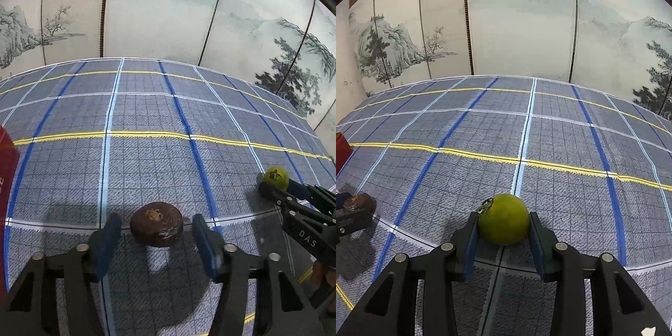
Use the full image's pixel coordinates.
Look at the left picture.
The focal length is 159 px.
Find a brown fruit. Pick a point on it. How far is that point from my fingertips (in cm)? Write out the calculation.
Where the fingertips would meet: pixel (155, 216), depth ≈ 13.1 cm
Brown fruit: pixel (156, 223), depth ≈ 10.6 cm
Ahead = object depth - fingertip depth = 10.6 - 13.1 = -2.5 cm
Right of the fingertips ≈ 0.1 cm
Down from the fingertips ≈ -0.1 cm
Total distance = sqrt(ahead^2 + right^2 + down^2) = sqrt((-2.5)^2 + 0.1^2 + (-0.1)^2) = 2.5 cm
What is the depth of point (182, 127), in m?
0.205
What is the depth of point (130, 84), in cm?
26.1
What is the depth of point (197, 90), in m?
0.286
